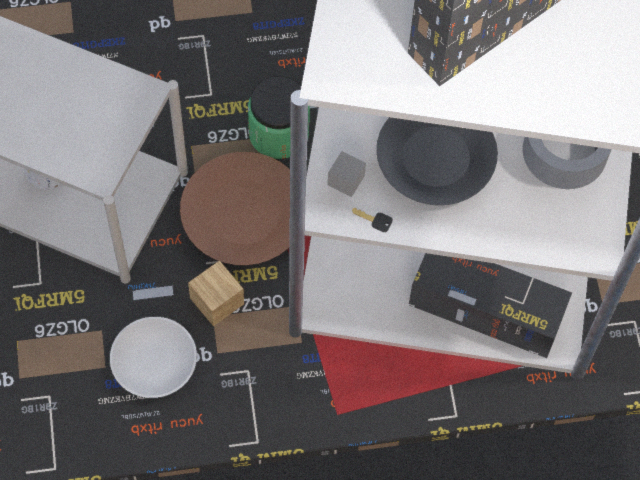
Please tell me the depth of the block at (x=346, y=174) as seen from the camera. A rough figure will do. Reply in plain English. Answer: Somewhere near 2.0m.
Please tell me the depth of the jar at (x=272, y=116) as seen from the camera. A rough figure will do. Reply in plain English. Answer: The camera is 2.4m from the jar at (x=272, y=116).
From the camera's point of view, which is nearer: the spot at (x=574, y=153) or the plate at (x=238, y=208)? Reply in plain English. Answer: Should be the spot at (x=574, y=153).
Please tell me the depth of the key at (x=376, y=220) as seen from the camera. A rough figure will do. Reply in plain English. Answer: It's about 2.0m away.
